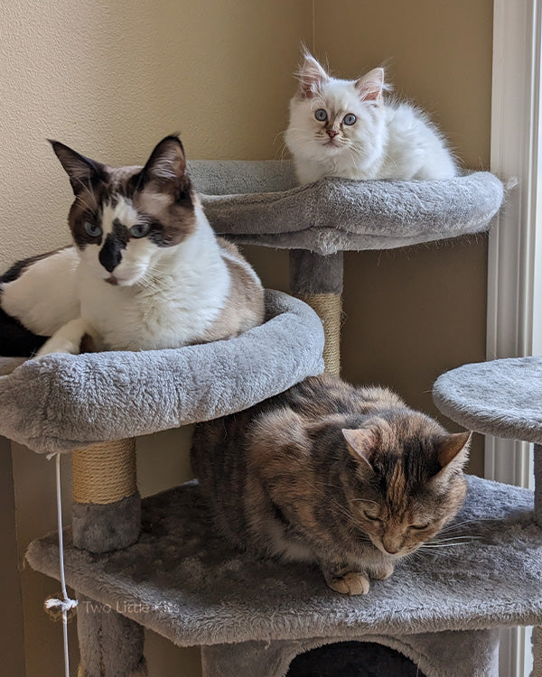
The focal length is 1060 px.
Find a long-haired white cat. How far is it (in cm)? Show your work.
Pixel: (360, 130)
Opposite edges: (290, 106), (456, 168)
Apparent size = √((456 - 290)² + (168 - 106)²) = 177 px
True size ≈ 22.0 cm
Distance from the camera = focal length · true size / apparent size = 1060 · 22.0 / 177 = 131.8 cm
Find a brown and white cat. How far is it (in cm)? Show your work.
Pixel: (330, 479)
Opposite edges: (194, 468), (465, 487)
Apparent size = √((465 - 194)² + (487 - 468)²) = 272 px
True size ≈ 28.5 cm
Distance from the camera = focal length · true size / apparent size = 1060 · 28.5 / 272 = 111.1 cm
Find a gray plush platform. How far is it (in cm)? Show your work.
Pixel: (341, 208)
Opposite edges: (203, 203), (496, 211)
Apparent size = √((496 - 203)² + (211 - 203)²) = 293 px
True size ≈ 34.3 cm
Distance from the camera = focal length · true size / apparent size = 1060 · 34.3 / 293 = 124.1 cm
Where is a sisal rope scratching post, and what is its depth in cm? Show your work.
Pixel: (321, 296)
Opposite edges: (310, 252), (339, 374)
Apparent size = √((339 - 310)² + (374 - 252)²) = 125 px
True size ≈ 16.4 cm
Distance from the camera = focal length · true size / apparent size = 1060 · 16.4 / 125 = 139.1 cm
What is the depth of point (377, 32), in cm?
153.8
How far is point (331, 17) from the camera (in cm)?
160.1
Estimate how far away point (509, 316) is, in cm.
144.5
